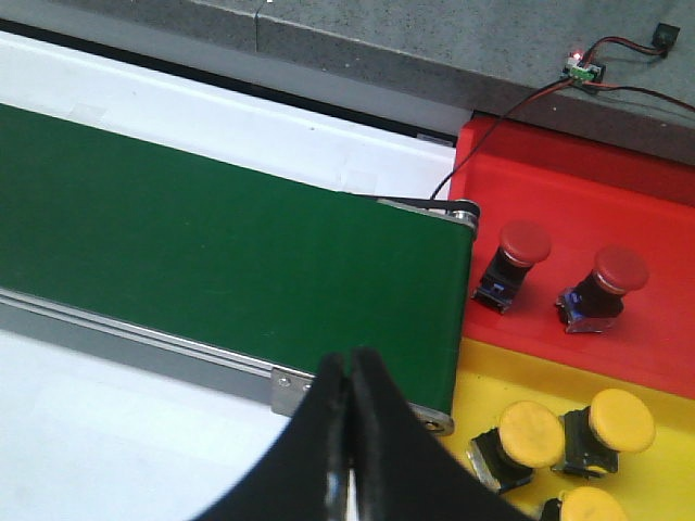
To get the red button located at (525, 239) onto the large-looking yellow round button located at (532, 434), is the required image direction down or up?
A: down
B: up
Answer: A
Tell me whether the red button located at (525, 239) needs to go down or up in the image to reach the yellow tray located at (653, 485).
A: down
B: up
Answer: A
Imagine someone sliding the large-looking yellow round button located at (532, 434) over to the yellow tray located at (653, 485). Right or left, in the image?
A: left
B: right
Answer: B
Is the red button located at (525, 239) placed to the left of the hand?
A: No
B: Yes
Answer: A
